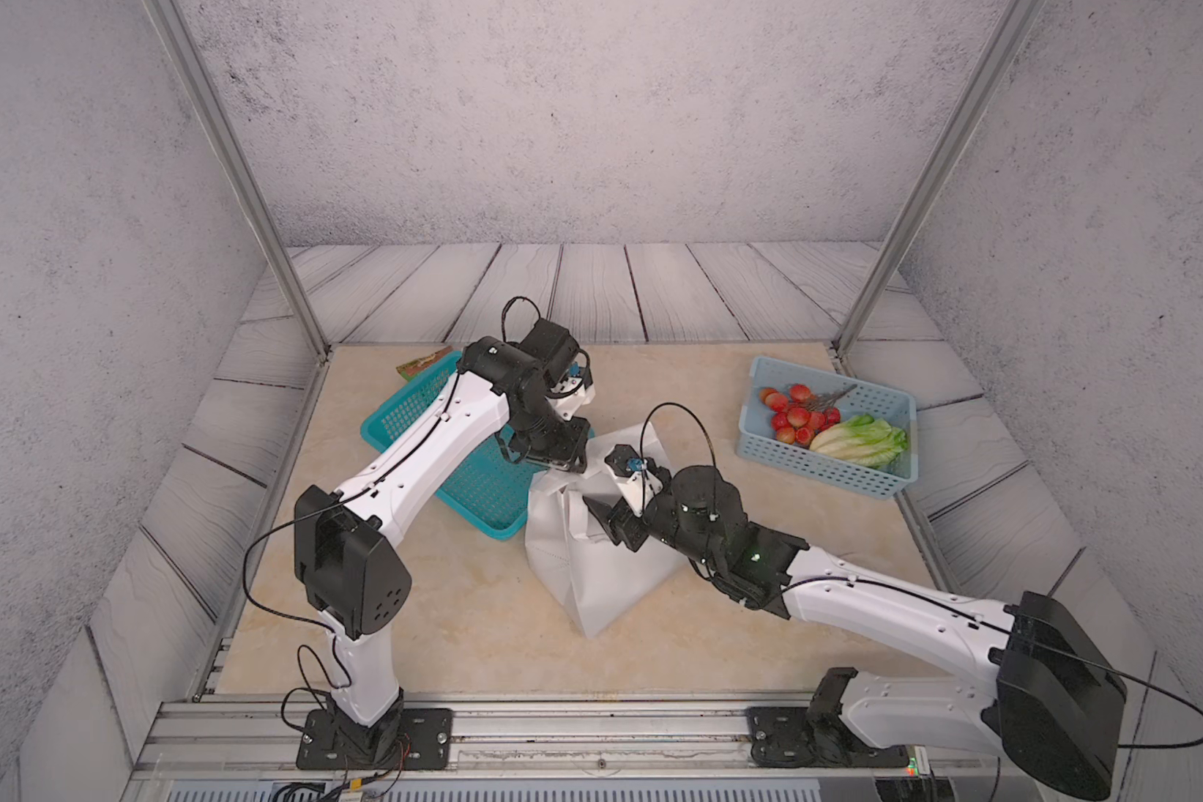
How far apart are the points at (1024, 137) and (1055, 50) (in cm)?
10.7
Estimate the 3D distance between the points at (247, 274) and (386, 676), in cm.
74.9
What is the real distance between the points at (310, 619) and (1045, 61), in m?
1.149
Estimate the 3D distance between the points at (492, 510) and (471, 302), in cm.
45.6
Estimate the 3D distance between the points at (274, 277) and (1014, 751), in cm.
123.0
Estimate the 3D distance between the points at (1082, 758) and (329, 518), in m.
0.614
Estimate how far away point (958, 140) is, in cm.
89.3
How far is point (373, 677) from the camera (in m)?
0.597
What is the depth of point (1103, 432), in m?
0.684
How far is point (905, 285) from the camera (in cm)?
106.6
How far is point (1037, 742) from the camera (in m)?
0.421
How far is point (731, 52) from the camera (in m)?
0.829
